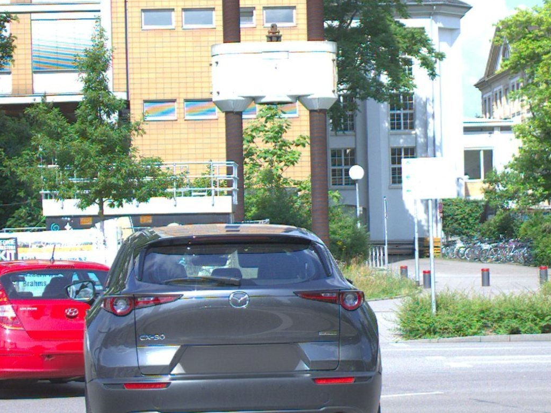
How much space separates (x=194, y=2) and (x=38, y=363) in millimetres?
55997

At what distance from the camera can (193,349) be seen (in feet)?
33.6

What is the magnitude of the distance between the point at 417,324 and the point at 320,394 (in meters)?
24.1

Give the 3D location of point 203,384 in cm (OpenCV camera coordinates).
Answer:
(-40, 99, 1024)

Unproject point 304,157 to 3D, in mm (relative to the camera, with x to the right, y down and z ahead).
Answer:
(967, -1620, 60484)

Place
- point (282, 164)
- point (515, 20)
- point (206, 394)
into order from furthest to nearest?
point (515, 20)
point (282, 164)
point (206, 394)

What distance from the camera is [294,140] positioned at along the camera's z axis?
62147 millimetres

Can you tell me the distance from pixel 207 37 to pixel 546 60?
44.4ft

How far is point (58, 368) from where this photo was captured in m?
18.4

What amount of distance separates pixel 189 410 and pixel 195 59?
2507 inches

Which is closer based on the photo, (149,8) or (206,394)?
(206,394)

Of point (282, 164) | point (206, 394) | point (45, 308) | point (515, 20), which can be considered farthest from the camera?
point (515, 20)

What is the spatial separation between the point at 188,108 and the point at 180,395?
63530mm

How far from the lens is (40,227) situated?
53252mm

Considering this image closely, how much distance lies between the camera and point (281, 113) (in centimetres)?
6121

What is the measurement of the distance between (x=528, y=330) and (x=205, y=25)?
41.7m

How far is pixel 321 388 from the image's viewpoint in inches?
403

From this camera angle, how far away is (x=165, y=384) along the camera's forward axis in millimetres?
10233

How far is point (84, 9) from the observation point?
7336cm

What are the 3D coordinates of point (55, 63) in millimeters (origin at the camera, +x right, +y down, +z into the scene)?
(-8824, -5672, 73401)

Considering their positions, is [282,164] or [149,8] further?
[149,8]

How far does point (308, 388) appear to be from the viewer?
33.8ft

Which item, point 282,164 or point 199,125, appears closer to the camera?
point 282,164
